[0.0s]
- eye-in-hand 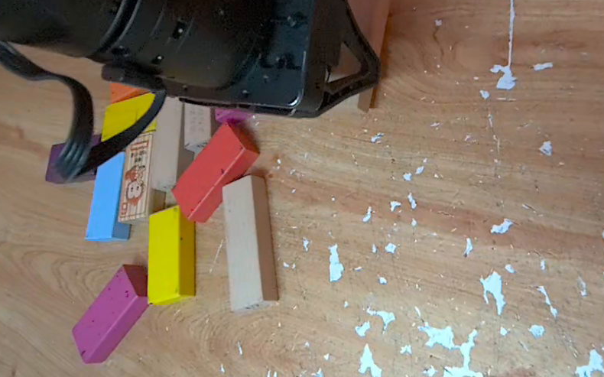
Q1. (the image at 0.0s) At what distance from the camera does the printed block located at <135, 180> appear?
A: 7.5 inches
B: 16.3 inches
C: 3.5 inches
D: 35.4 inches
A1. B: 16.3 inches

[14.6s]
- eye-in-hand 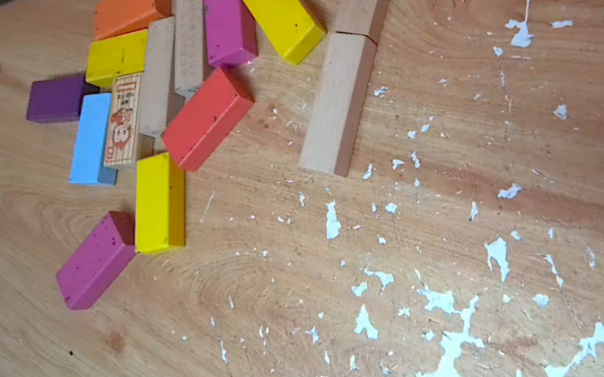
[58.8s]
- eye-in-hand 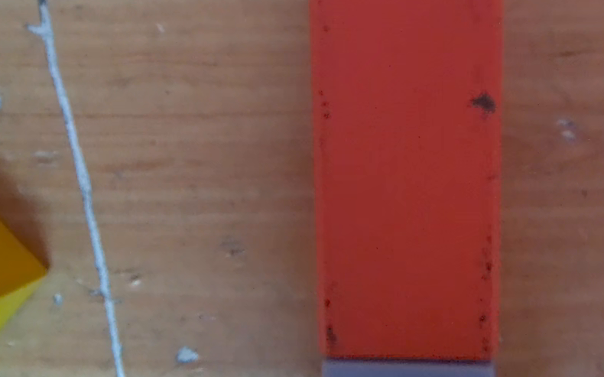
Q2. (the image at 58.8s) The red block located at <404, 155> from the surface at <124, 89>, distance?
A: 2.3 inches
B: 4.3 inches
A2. A: 2.3 inches

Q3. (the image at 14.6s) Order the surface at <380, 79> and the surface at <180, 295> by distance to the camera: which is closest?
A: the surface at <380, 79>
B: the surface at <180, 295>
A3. A: the surface at <380, 79>

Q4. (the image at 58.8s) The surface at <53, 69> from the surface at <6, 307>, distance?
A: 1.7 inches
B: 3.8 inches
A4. A: 1.7 inches

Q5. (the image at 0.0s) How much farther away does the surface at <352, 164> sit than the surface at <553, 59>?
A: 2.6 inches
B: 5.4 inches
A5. A: 2.6 inches

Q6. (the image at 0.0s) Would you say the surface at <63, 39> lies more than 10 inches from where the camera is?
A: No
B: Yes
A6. A: No

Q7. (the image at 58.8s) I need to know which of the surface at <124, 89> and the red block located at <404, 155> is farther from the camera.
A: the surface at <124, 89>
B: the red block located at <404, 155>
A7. A: the surface at <124, 89>

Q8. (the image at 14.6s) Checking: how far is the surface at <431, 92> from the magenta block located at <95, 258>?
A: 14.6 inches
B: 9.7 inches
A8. B: 9.7 inches

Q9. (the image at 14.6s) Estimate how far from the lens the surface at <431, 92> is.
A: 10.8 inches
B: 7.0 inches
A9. A: 10.8 inches

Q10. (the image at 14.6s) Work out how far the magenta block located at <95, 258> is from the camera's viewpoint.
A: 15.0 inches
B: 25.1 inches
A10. A: 15.0 inches

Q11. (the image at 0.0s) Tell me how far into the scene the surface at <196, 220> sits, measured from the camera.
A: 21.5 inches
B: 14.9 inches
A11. B: 14.9 inches

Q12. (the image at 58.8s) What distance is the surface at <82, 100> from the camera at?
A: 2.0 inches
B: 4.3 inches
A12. B: 4.3 inches

